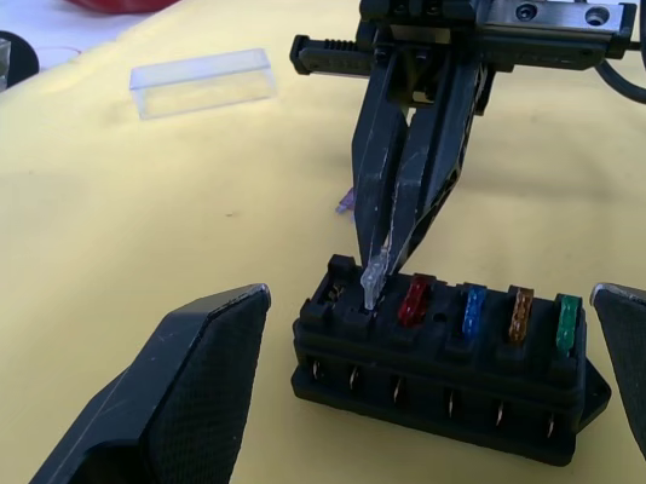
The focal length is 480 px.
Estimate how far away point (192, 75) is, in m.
0.319
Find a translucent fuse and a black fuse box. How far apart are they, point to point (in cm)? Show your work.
Translucent fuse: at (569, 312), depth ≈ 14.5 cm
Black fuse box: at (485, 390), depth ≈ 14.4 cm
Gap in the image plane ≈ 3.4 cm
Depth gap = 14.5 − 14.4 = 0.1 cm
Distance = √(gap in the image plane² + depth gap²) = √(3.4² + 0.1²) = 3.4 cm
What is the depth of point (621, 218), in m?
0.234
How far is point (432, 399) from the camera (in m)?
0.156
